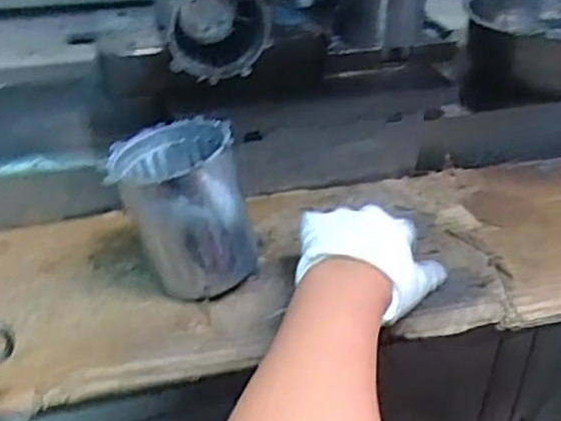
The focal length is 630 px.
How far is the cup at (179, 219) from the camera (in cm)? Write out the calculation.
Opposite edges: (159, 125), (198, 300)
True span ≈ 14.5 cm
Apparent span = √((198 - 159)² + (300 - 125)²) = 179 px
Depth = focal length × true span / apparent span = 630 × 14.5 / 179 = 51.0 cm
